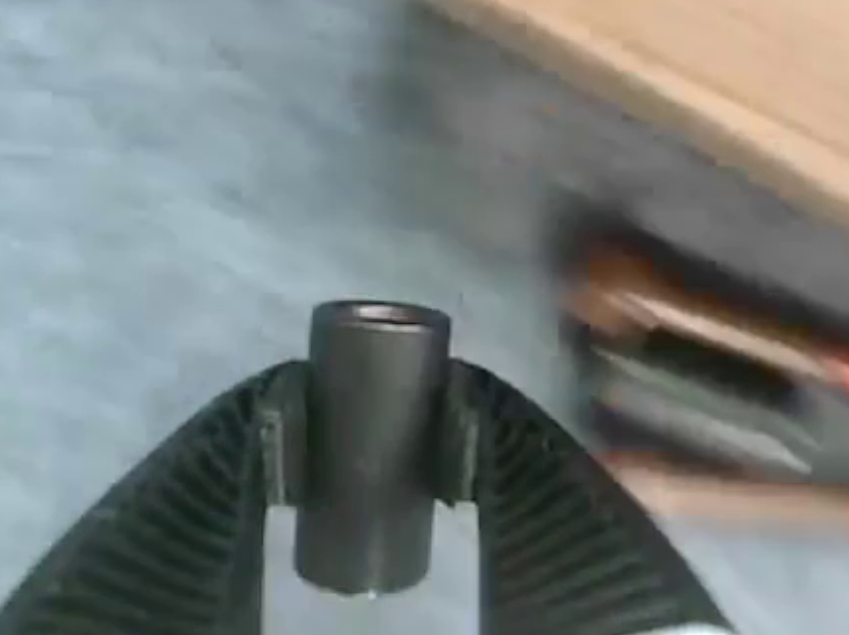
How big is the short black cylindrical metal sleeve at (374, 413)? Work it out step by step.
Real size: about 3.8 cm
Edge pixels: (361, 592), (383, 304)
Size in pixels = sqrt((383 - 361)^2 + (592 - 304)^2) = 289 px
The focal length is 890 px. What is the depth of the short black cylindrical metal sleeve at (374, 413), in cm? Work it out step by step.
Depth = focal length * real size / size in pixels = 890 * 3.8 / 289 = 11.7 cm
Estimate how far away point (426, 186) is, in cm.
16.6
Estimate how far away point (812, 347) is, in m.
0.159
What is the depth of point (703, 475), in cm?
16.4
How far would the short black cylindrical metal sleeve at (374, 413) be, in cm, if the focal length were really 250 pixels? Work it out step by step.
Depth = focal length * real size / size in pixels = 250 * 3.8 / 289 = 3.3 cm
